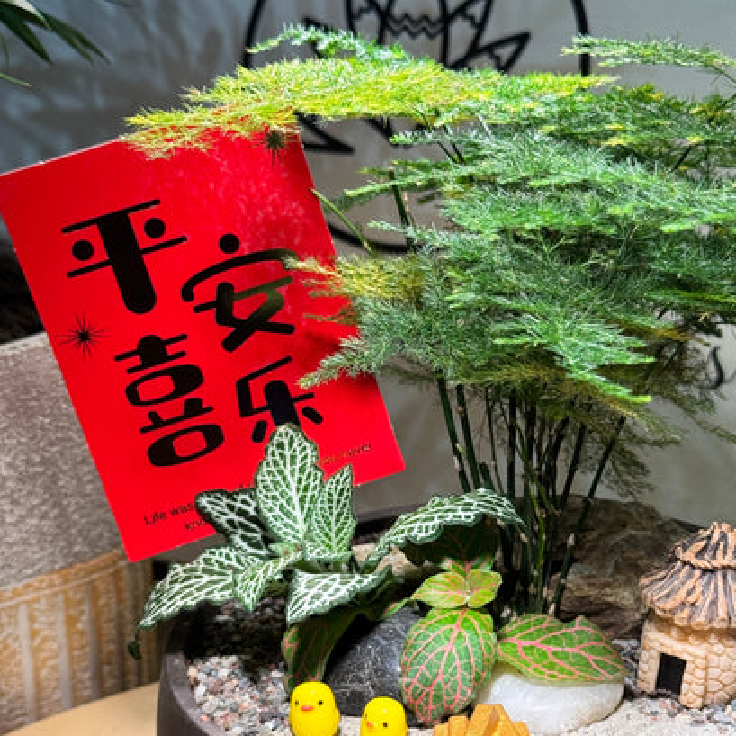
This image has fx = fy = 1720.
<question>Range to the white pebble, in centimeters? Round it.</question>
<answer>The estimated depth of the white pebble from the camera is 56 cm.</answer>
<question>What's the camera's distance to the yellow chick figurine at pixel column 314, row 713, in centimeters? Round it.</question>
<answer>The camera depth at the yellow chick figurine at pixel column 314, row 713 is 54 cm.</answer>
